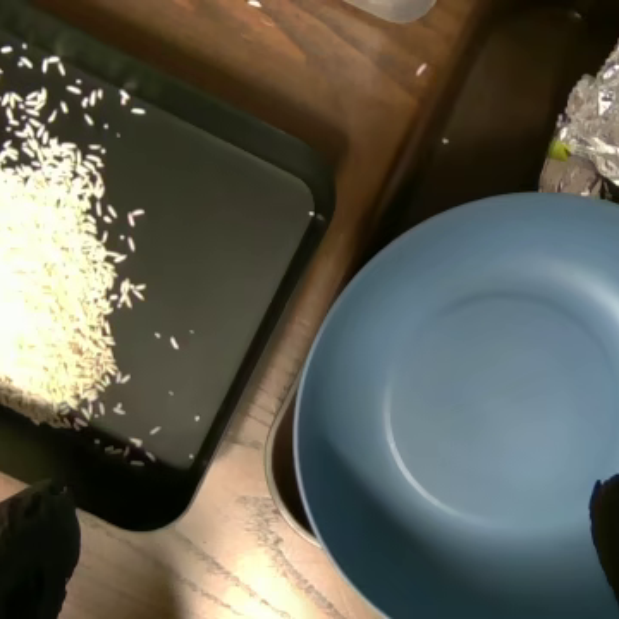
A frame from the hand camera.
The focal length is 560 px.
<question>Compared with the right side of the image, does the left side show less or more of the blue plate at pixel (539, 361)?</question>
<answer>less</answer>
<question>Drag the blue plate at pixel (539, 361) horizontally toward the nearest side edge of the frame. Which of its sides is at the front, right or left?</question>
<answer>right</answer>
